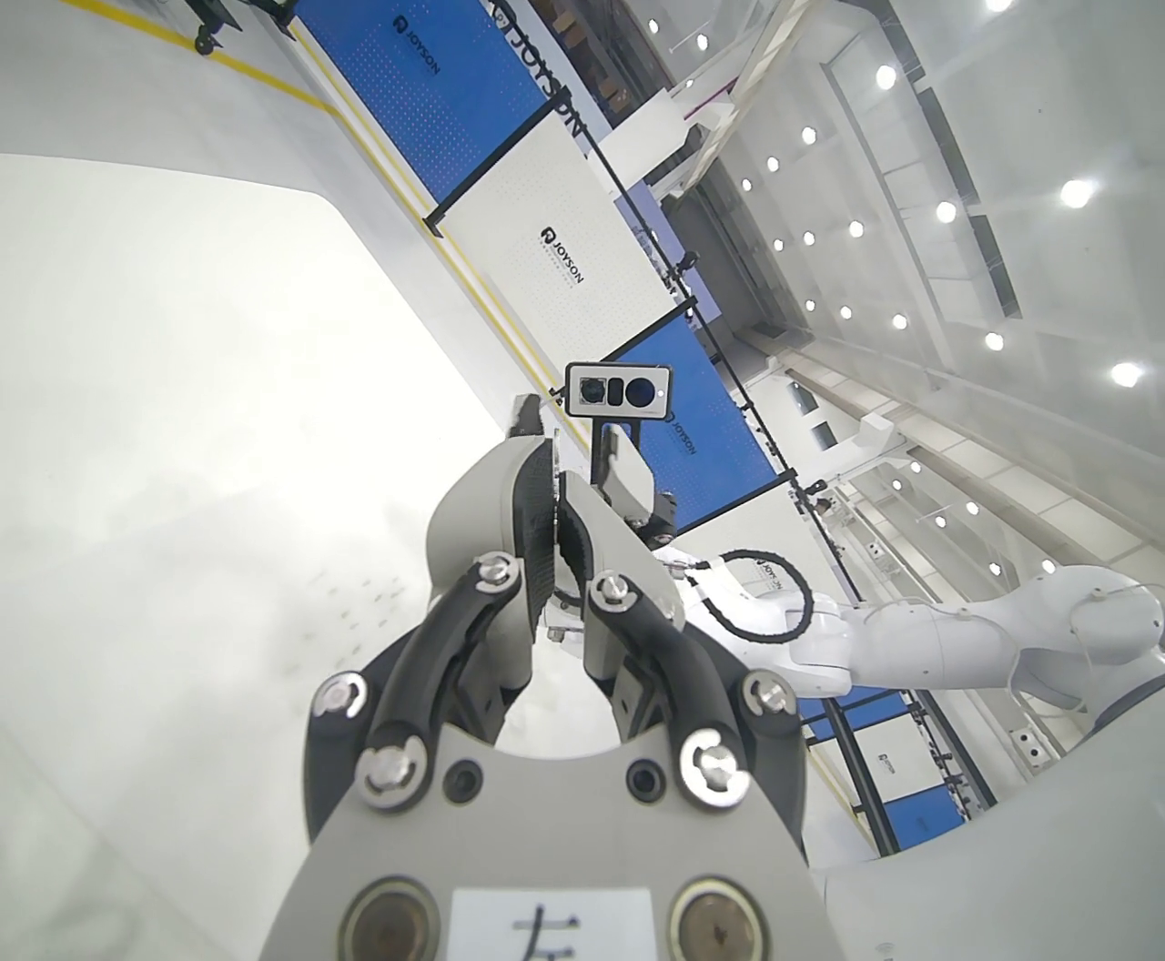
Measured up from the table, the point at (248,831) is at 0.0 in.
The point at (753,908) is 9.5 in above the table.
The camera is 10.3 in above the table.
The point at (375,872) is 8.0 in above the table.
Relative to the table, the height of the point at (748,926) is 9.5 in.
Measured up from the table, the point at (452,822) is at 8.3 in.
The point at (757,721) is 9.7 in above the table.
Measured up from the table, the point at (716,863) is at 9.4 in.
